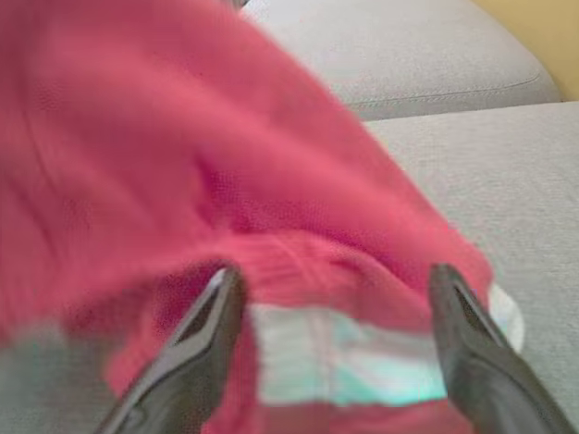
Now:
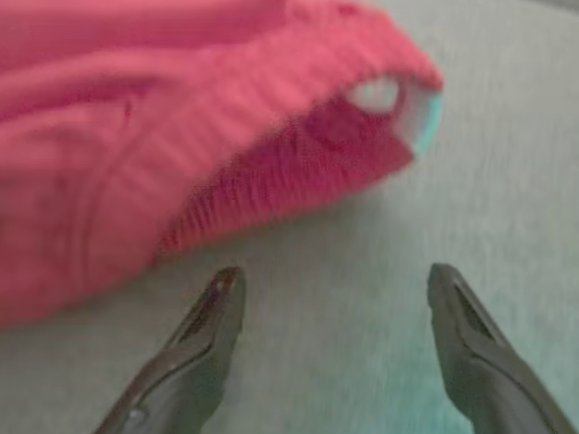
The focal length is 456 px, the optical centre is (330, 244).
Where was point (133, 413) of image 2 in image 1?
on the gripper
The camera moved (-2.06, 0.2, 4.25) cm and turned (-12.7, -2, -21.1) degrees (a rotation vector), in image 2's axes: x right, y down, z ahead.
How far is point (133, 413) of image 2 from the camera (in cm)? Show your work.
In image 1: it moves with the camera, so can't triangulate
Estimated depth ≈ 7.0 cm
